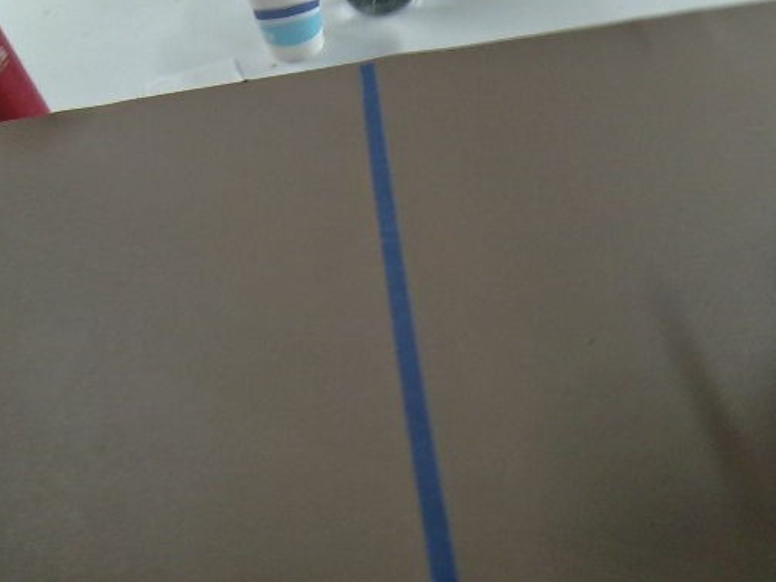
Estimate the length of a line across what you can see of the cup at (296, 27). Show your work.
Real size ≈ 4.8 cm
Endpoints: (259, 27), (322, 27)
Apparent size = 322 - 259 = 63 px
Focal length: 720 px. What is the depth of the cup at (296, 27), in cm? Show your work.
Distance = focal length × real size / apparent size = 720 × 4.8 / 63 = 54.9 cm
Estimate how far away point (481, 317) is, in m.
0.327
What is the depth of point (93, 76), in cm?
61.6
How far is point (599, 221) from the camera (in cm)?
34.7
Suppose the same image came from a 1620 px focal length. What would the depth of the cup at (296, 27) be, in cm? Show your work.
Distance = focal length × real size / apparent size = 1620 × 4.8 / 63 = 123.4 cm
